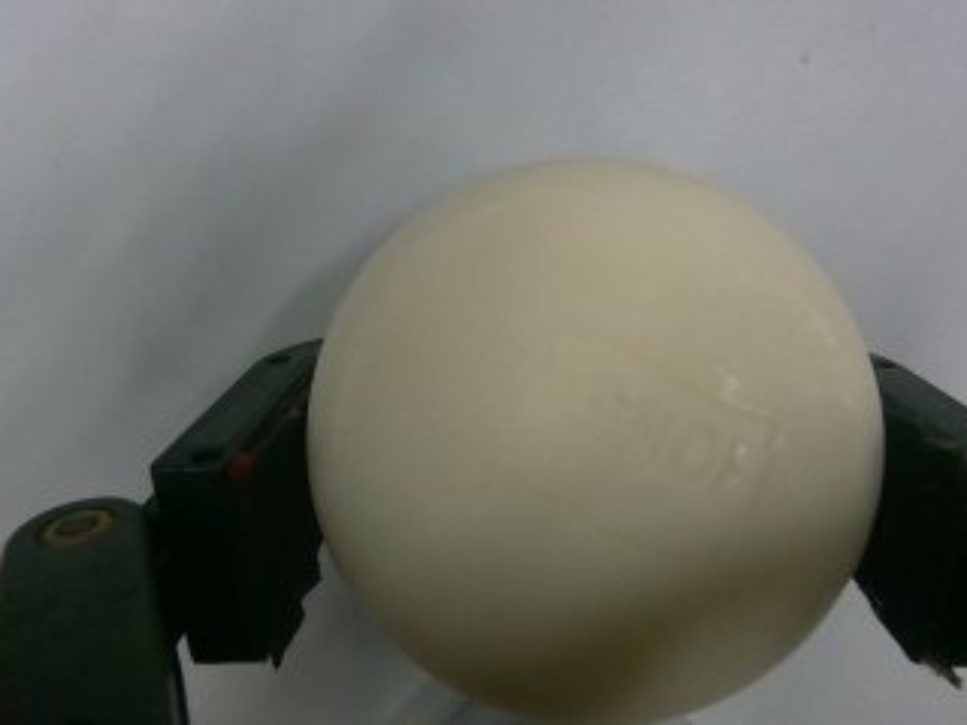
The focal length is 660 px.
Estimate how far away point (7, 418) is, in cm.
10.8
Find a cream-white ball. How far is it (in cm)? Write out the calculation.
Location: (596, 442)
Endpoints: (309, 441), (880, 441)
Apparent span = 880 - 309 = 571 px
Real span ≈ 6.3 cm
Distance from the camera = focal length · real span / apparent span = 660 · 6.3 / 571 = 7.3 cm
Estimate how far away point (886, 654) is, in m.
0.11
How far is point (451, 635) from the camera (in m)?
0.07
